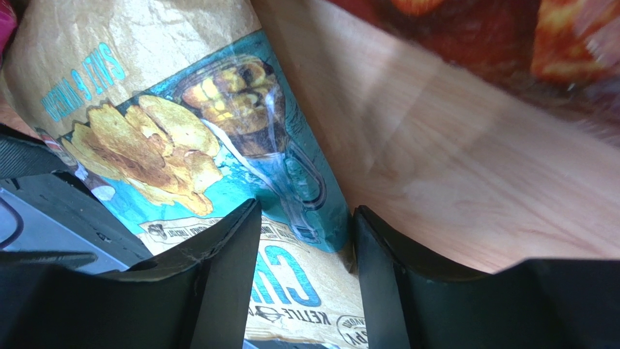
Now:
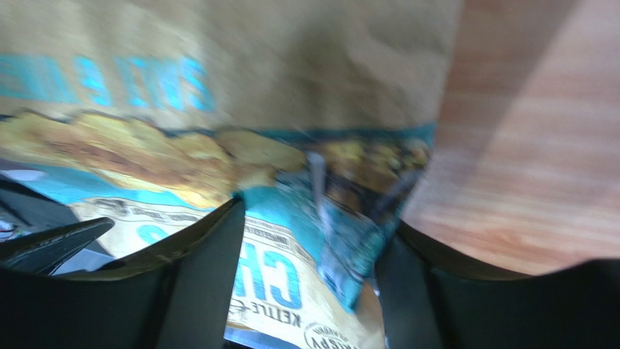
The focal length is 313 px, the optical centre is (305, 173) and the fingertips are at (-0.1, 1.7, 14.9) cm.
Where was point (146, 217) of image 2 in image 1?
[178, 238]
